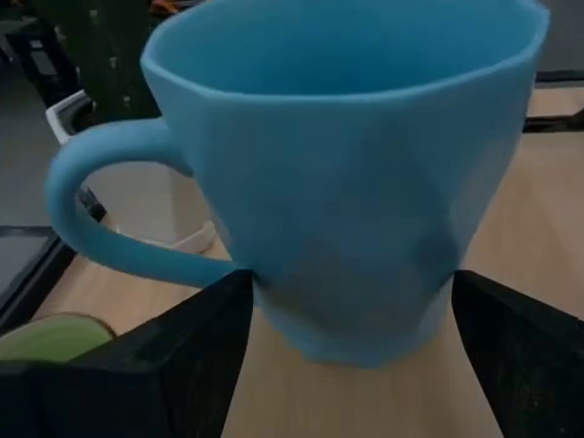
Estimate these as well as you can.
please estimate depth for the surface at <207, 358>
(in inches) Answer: 3.0
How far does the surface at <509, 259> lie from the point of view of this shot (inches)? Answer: 5.7
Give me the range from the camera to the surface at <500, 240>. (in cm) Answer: 15.3
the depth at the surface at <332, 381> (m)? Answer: 0.118
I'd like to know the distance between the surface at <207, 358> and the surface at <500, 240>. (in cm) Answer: 12.8
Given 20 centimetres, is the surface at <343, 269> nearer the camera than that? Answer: Yes
